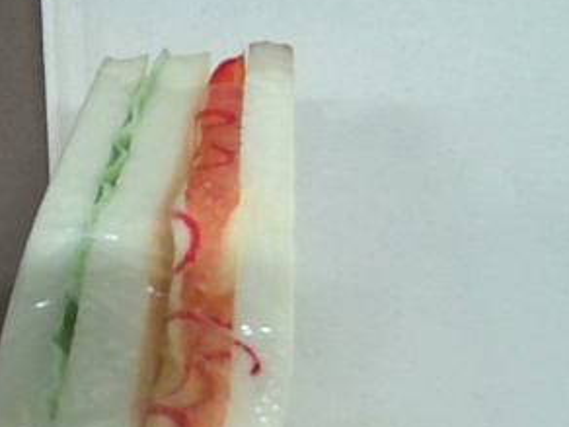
From where this photo was taken, how far away is the spot at column 217, row 406, in mm? A rough figure will do. Answer in JSON. Answer: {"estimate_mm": 116}
Camera distance of the spot at column 180, row 98, in mm? A rough figure will do. Answer in JSON. Answer: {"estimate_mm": 158}
For the spot at column 168, row 125 and the spot at column 188, row 297, whose distance to the camera is larger? Answer in JSON. Answer: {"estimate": "spot at column 168, row 125"}
depth from camera for the spot at column 340, row 303
(Unit: mm) A rough figure will do. Answer in JSON. Answer: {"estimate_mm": 249}
How far would I have to move to get from the spot at column 217, row 406 to the spot at column 388, row 75 in a straight line, in mm? A rough figure will do. Answer in JSON. Answer: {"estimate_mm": 159}
Work out how far the spot at column 388, row 75 is from the camera's viewpoint. (Unit: mm) A rough figure will do. Answer in JSON. Answer: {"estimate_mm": 251}
distance the spot at column 340, row 303 and the spot at column 349, row 49
(Unit: mm) A rough figure will do. Answer in JSON. Answer: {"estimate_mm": 81}
I need to know: is the spot at column 349, row 49 over 170 mm from the camera? Answer in JSON. Answer: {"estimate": true}
